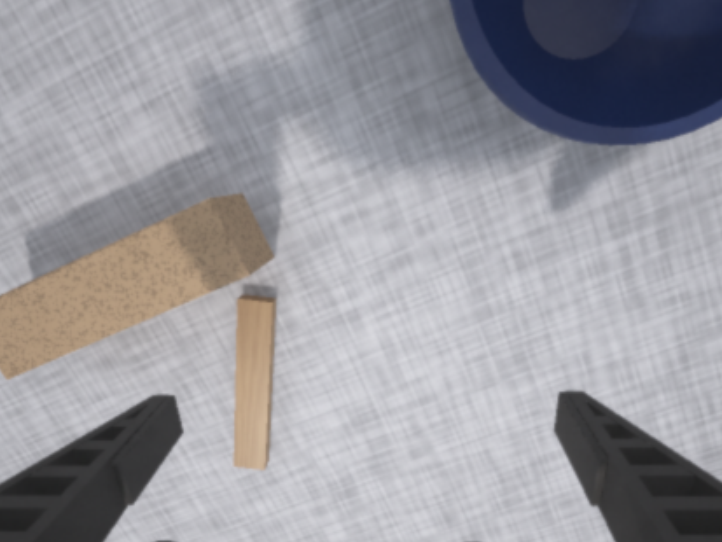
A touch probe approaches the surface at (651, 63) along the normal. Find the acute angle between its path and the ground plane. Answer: 43°
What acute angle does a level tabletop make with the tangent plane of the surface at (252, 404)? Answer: 0°
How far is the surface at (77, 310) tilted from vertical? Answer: 90°
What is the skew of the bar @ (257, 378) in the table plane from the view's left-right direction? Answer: 84°
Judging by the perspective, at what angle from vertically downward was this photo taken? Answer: 13°
